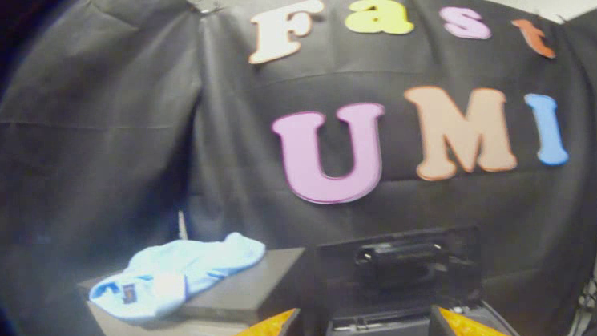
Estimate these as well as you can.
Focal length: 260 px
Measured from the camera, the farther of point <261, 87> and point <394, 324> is point <261, 87>.
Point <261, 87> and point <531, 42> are 113.1 centimetres apart.
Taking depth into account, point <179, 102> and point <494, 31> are 120.1 centimetres apart.
